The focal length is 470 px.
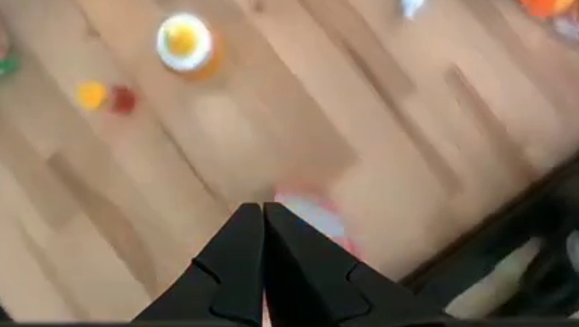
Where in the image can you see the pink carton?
(322,217)

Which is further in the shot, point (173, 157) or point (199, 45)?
point (173, 157)

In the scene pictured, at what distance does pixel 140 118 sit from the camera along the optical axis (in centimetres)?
32.1

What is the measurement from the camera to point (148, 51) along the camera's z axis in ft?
1.038

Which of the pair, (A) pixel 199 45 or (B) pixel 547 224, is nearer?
(A) pixel 199 45

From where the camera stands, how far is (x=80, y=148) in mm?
321

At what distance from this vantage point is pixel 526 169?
0.337 meters

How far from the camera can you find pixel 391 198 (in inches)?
13.18

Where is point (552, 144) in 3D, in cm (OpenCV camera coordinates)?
(17.1, -1.3, 33.6)

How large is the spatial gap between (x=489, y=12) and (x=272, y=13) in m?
0.142

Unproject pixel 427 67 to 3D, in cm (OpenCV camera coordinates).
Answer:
(9.0, -6.4, 32.7)

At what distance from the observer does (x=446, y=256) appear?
0.333 meters

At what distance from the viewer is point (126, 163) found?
1.063 feet

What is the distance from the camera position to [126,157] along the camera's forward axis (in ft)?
1.062

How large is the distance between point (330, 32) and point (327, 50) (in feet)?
0.038

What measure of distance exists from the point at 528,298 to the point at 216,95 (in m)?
0.243

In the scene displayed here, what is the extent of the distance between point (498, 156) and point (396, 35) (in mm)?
105
